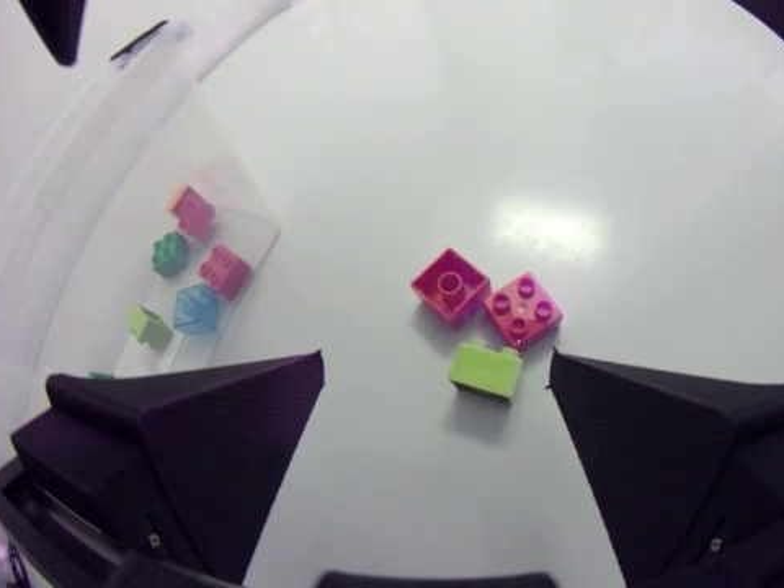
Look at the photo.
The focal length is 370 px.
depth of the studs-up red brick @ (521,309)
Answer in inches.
roughly 7.5 inches
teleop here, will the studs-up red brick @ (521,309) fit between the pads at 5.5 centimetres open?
yes
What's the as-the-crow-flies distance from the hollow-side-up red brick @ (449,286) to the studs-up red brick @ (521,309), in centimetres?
roughly 4.3 centimetres
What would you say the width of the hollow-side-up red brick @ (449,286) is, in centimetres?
roughly 3.7 centimetres
